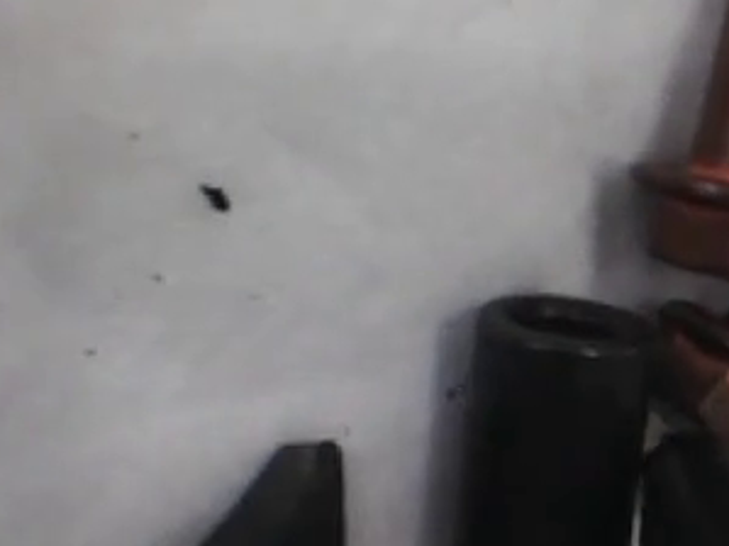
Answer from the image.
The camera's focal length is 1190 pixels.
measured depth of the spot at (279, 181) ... 118 millimeters
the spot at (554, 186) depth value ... 127 millimeters
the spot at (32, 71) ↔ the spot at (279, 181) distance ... 25 millimeters
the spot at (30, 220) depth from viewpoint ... 113 millimeters
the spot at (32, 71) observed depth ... 109 millimeters
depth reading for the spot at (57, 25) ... 108 millimeters
